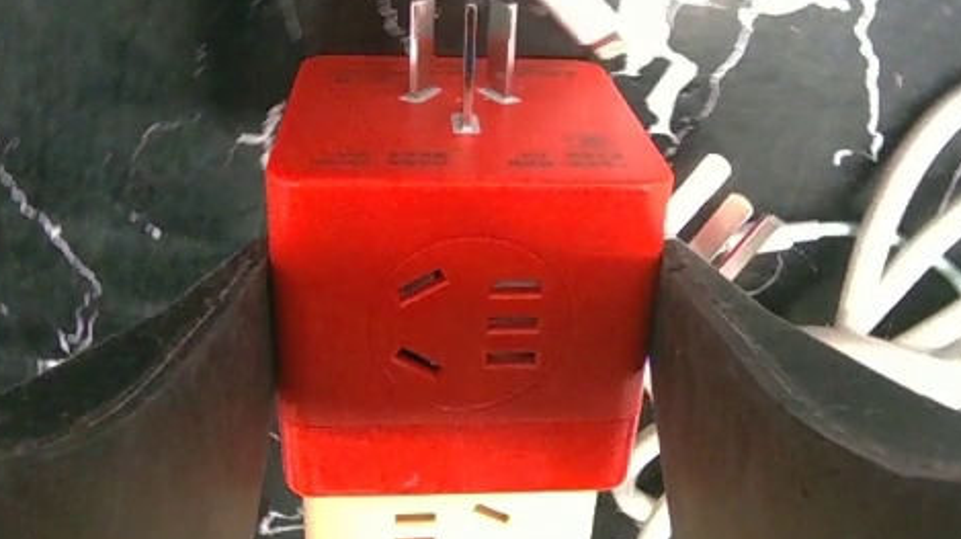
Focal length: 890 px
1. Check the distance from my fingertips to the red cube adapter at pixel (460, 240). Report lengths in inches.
0.8 in
